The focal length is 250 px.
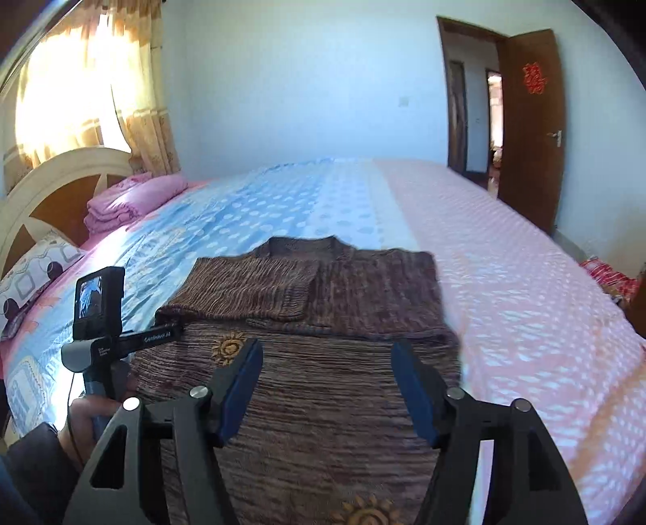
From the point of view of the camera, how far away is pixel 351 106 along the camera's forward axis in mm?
1851

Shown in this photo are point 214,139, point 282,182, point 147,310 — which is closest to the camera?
point 147,310

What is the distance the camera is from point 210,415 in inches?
2.54

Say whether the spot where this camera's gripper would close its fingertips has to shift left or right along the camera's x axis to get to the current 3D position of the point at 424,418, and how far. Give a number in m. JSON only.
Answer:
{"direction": "right", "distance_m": 0.033}

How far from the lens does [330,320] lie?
29.8cm

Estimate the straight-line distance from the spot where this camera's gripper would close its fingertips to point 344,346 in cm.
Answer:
14.4

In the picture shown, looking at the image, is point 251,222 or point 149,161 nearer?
point 251,222

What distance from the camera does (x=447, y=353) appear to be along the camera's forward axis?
9.22 inches

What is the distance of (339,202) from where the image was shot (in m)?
0.662

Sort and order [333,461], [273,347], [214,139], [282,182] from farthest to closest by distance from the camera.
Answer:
[214,139] → [282,182] → [273,347] → [333,461]

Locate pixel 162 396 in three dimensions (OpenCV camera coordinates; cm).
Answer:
(-18.7, 13.6, 21.7)

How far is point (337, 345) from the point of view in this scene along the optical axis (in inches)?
10.63

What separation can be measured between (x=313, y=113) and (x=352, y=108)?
353 millimetres

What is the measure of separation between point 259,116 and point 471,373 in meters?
2.481

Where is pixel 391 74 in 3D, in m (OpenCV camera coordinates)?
(0.606, -1.852, 1.629)

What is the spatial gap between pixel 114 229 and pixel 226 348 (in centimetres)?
118.4

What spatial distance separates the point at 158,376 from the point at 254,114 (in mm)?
2411

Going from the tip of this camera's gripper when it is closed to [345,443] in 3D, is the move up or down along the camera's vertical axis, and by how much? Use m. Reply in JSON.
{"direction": "down", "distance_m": 0.103}

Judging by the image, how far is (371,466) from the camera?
0.157m

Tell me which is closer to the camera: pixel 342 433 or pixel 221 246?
pixel 342 433

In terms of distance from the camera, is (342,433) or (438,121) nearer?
(342,433)

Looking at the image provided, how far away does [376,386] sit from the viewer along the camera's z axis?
0.221 m

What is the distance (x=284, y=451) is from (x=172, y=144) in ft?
7.638

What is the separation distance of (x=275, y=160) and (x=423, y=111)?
4.912 ft

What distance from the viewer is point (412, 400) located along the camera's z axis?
0.082m

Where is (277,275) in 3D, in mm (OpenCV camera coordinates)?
(-73, -4, 381)

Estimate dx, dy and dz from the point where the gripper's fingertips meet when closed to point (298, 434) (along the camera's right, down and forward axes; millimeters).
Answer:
(-25, 100, 58)
